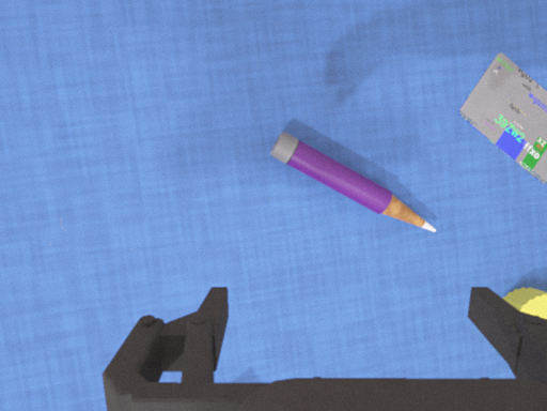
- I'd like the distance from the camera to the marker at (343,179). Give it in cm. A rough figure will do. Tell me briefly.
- The camera is separated from the marker at (343,179) by 26 centimetres.
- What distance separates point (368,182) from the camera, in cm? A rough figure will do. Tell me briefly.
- Point (368,182) sits 26 centimetres from the camera.
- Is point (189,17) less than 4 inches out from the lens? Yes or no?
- No.
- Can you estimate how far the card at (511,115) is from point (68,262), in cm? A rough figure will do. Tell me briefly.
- The Euclidean distance from point (68,262) to the card at (511,115) measures 31 centimetres.
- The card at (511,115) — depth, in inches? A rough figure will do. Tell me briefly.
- Along the camera's viewing axis, the card at (511,115) is 12 inches out.
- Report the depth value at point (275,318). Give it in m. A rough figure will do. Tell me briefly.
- From the viewpoint of this photo, point (275,318) is 0.28 metres away.
